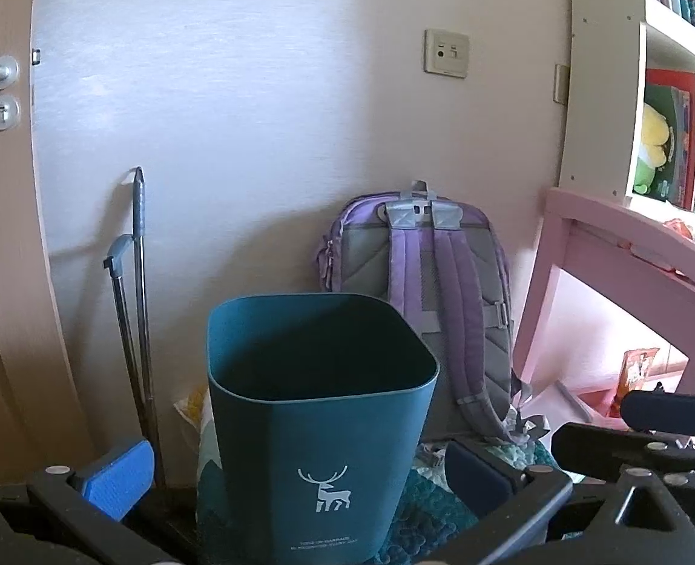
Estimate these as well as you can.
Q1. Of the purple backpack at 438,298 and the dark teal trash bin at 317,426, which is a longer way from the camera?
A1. purple backpack

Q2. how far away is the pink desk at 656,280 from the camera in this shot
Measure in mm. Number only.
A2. 625

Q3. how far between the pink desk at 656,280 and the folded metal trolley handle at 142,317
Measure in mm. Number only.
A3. 874

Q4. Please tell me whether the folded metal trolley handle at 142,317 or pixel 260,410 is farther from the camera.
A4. folded metal trolley handle at 142,317

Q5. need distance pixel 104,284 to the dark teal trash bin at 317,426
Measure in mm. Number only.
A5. 574

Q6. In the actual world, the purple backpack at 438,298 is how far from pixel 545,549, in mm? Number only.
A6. 694

